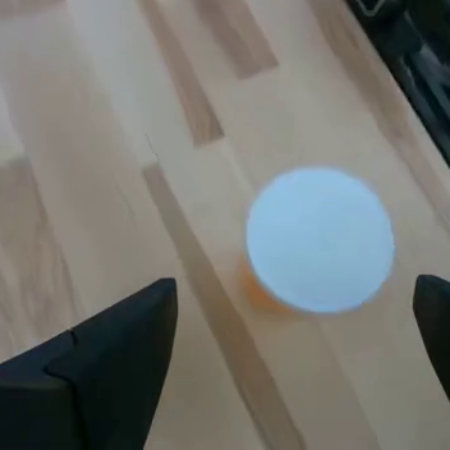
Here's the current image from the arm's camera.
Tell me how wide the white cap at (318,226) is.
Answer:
Maybe 1.7 in.
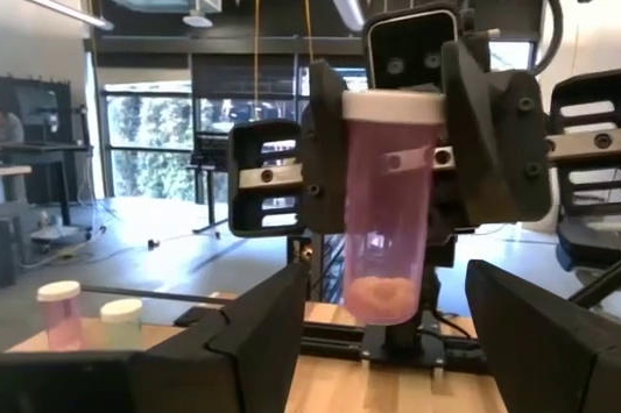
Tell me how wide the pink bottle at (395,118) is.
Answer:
Maybe 0.8 in.
